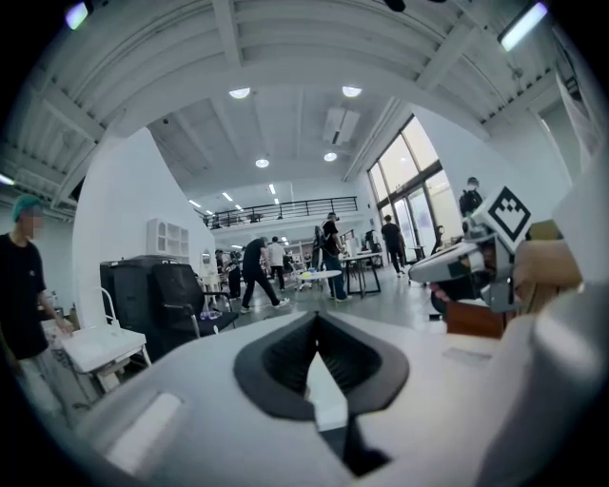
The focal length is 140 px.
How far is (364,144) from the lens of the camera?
4.486 meters

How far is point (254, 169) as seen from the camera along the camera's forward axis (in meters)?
5.976

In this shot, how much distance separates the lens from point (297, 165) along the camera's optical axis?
6.201 meters

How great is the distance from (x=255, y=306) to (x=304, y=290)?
1.378 metres

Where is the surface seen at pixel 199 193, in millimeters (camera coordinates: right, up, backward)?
(-5355, 2272, -5723)

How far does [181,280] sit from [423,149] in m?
5.681

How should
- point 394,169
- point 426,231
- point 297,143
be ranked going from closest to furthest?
1. point 426,231
2. point 394,169
3. point 297,143

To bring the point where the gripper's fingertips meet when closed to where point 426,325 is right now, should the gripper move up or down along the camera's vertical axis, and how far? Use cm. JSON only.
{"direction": "down", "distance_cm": 81.5}

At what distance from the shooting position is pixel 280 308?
2.504 metres

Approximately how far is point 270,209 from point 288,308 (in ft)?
16.924

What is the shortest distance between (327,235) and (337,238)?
0.576 ft

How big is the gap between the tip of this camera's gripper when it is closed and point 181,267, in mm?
1748

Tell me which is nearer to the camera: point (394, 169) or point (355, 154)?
point (394, 169)

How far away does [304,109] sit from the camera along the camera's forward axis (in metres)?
3.762

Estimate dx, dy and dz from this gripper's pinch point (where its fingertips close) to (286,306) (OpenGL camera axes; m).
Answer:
(-0.461, -1.205, -2.457)

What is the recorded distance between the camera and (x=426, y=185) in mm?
3350

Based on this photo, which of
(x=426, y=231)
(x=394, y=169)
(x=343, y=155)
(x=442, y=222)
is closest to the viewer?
(x=442, y=222)

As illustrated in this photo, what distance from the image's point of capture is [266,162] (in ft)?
17.242

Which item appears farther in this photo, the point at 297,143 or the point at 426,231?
the point at 297,143

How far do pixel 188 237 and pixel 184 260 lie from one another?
623 millimetres

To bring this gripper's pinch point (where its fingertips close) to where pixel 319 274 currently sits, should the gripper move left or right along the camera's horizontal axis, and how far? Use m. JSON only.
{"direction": "right", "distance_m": 0.089}

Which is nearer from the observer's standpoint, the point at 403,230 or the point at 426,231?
the point at 426,231

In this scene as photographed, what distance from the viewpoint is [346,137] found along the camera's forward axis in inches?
183.30

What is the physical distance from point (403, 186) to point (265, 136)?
5.318 metres

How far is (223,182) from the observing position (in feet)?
19.183

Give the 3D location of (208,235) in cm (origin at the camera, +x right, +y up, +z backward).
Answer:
(-326.0, 16.9, -404.2)

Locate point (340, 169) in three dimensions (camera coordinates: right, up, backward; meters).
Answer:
(1.420, 3.436, -6.469)
